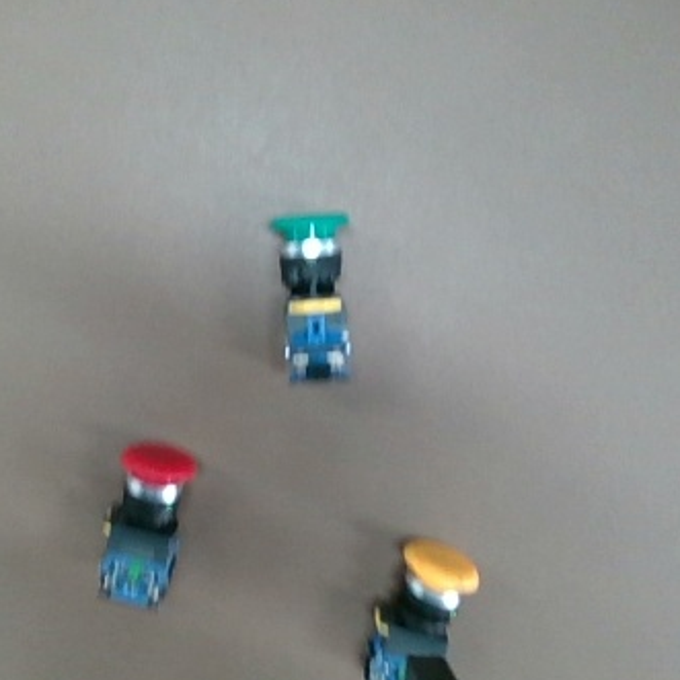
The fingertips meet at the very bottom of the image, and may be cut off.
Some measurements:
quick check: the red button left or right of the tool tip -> left
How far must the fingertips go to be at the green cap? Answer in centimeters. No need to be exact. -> ~25 centimeters
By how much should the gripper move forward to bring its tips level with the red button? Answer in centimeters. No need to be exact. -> ~24 centimeters
